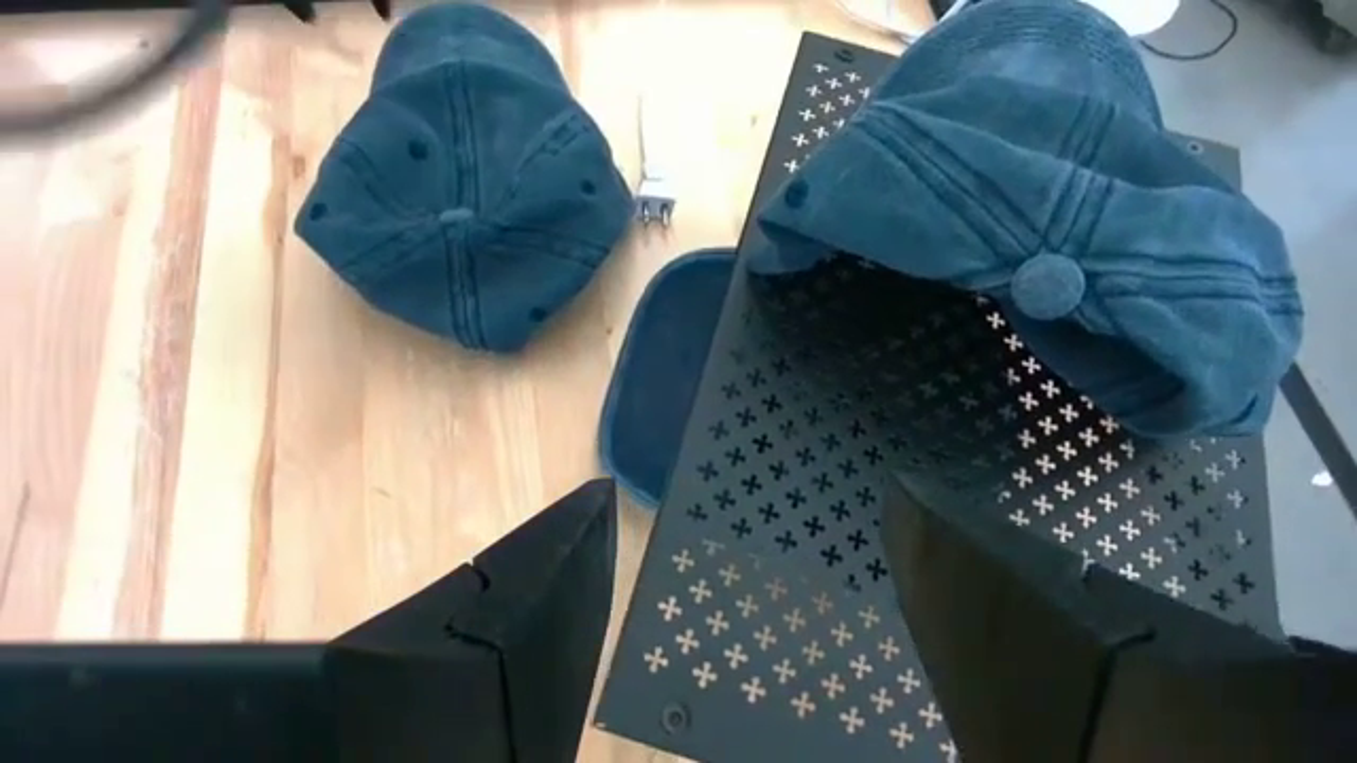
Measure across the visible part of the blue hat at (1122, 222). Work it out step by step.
Actual size ≈ 13.9 cm
Opposite edges: (859, 112), (1299, 297)
Apparent size = √((1299 − 859)² + (297 − 112)²) = 477 px
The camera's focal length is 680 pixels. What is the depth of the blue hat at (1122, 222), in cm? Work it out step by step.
Depth = focal length × actual size ÷ apparent size = 680 × 13.9 ÷ 477 = 19.8 cm
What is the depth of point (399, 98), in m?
0.402
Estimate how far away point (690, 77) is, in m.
0.496
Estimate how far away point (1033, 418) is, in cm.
25.6
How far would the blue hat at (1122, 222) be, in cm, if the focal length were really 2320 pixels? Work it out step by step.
Depth = focal length × actual size ÷ apparent size = 2320 × 13.9 ÷ 477 = 67.6 cm
